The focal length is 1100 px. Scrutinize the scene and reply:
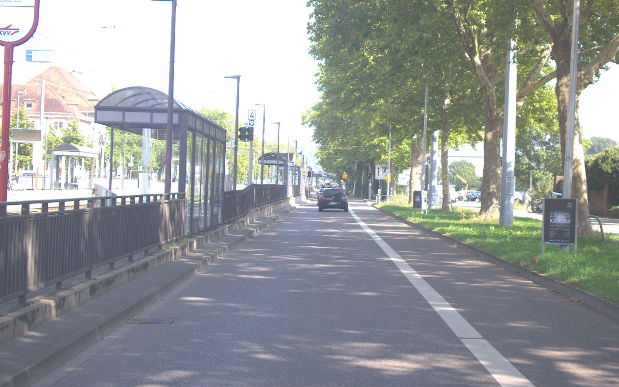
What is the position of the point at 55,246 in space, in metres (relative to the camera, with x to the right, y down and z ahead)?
(-2.50, 0.56, 10.97)

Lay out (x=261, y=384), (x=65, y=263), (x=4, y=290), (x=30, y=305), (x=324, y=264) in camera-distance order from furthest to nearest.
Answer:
(x=324, y=264)
(x=65, y=263)
(x=30, y=305)
(x=4, y=290)
(x=261, y=384)

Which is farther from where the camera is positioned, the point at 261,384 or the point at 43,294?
the point at 43,294

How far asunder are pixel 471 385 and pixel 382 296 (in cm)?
706

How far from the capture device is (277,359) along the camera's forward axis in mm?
9764

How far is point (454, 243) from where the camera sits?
1157 inches

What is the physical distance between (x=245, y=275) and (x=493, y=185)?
27011mm

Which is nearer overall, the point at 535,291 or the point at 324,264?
the point at 535,291

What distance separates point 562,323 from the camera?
1245 centimetres

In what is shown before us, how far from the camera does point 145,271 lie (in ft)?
50.7

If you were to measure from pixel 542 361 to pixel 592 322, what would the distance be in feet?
9.84

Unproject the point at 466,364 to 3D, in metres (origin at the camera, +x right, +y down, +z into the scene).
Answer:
(1.38, 1.50, 9.57)

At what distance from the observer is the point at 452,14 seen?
135 ft

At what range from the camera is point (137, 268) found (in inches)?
613

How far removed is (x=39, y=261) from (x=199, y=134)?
12549 millimetres

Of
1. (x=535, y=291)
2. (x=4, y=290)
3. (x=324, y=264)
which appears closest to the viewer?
(x=4, y=290)

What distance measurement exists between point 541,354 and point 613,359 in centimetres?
65

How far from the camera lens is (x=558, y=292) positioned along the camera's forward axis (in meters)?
16.2

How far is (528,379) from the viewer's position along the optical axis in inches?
352

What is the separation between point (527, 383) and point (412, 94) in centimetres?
4802

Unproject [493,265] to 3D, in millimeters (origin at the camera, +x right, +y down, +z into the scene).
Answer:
(3681, 1485, 21884)

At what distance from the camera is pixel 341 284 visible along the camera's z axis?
17.2 metres
